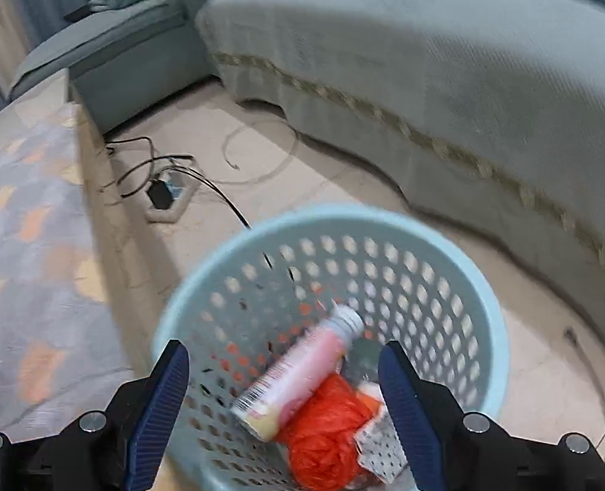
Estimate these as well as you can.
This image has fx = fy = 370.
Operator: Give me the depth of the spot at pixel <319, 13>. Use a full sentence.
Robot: From the viewpoint of this photo, the spot at pixel <319, 13> is 24.8 in away.
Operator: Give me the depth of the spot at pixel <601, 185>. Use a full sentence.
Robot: From the viewpoint of this photo, the spot at pixel <601, 185> is 14.4 in away.
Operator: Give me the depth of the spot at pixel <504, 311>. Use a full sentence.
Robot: From the viewpoint of this photo, the spot at pixel <504, 311> is 22.8 in away.
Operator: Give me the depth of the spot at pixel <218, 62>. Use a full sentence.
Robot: From the viewpoint of this photo, the spot at pixel <218, 62> is 44.9 in away.
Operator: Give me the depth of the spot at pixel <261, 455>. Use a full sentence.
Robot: From the viewpoint of this photo, the spot at pixel <261, 455> is 13.5 in away.
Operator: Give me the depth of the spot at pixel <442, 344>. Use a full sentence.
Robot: From the viewpoint of this photo, the spot at pixel <442, 344> is 13.2 in away.
